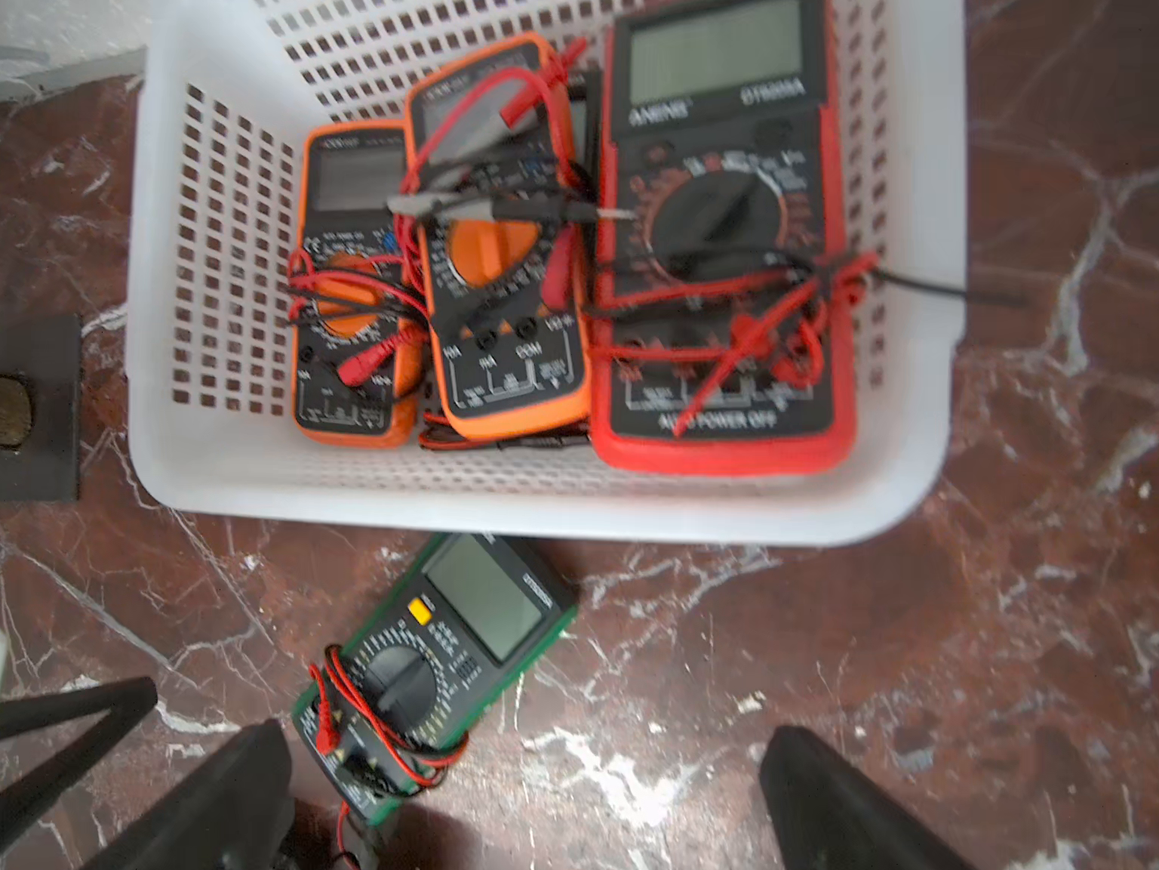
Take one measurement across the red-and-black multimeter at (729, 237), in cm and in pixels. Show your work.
True size ≈ 8.5 cm
Edges: (599, 237), (844, 237)
Size in the image = 844 − 599 = 245 px
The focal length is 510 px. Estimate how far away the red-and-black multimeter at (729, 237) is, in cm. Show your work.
Distance from the camera = focal length × true size ÷ size in the image = 510 × 8.5 ÷ 245 = 17.7 cm
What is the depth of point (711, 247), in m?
0.178
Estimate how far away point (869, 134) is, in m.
0.188
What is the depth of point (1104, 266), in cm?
23.5
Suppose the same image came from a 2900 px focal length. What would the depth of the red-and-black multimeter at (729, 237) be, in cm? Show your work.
Distance from the camera = focal length × true size ÷ size in the image = 2900 × 8.5 ÷ 245 = 100.6 cm
